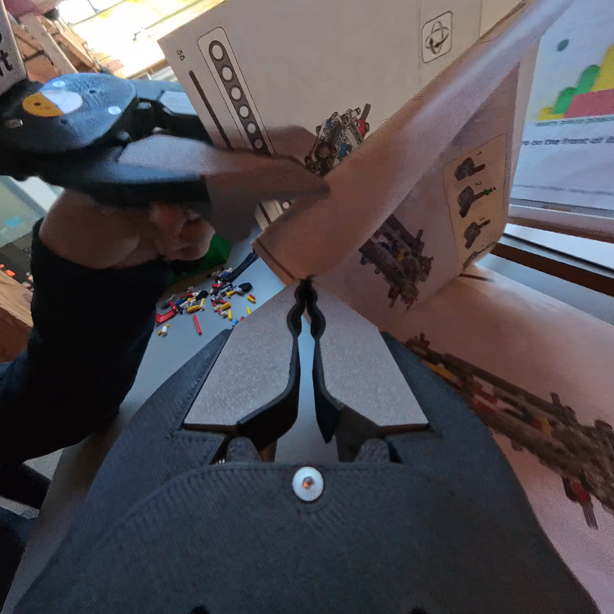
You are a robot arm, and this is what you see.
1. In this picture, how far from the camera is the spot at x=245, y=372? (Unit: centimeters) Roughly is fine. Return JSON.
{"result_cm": 8}
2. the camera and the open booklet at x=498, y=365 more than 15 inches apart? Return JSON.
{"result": false}
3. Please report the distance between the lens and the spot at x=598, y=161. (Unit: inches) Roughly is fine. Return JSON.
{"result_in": 7}
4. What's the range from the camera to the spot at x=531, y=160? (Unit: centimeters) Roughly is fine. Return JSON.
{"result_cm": 21}
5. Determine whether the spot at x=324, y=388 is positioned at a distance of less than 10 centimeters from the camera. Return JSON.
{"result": true}
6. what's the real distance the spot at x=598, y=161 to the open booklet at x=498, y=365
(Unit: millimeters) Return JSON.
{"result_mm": 158}
